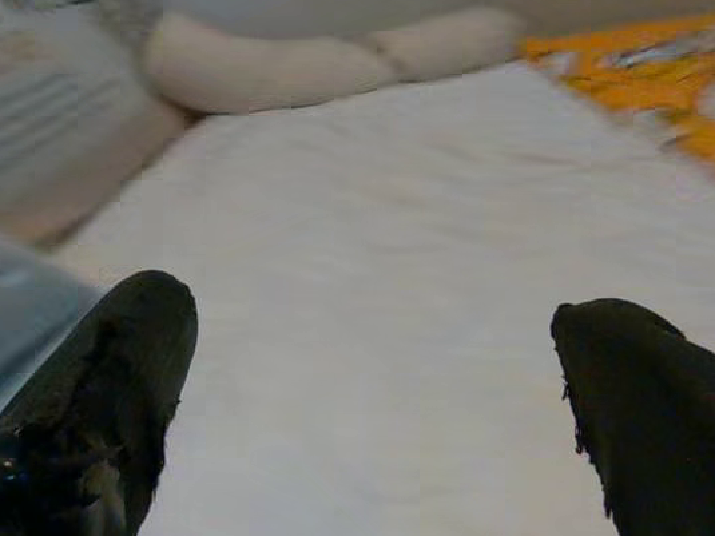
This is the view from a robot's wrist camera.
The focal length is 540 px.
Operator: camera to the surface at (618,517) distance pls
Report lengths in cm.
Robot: 8.3cm
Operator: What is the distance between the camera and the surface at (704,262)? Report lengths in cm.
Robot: 42.3cm
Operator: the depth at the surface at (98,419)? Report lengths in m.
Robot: 0.064m
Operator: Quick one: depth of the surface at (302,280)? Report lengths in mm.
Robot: 501mm
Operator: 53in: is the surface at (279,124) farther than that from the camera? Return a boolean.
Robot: False
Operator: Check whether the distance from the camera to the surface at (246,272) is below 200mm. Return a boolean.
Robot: False
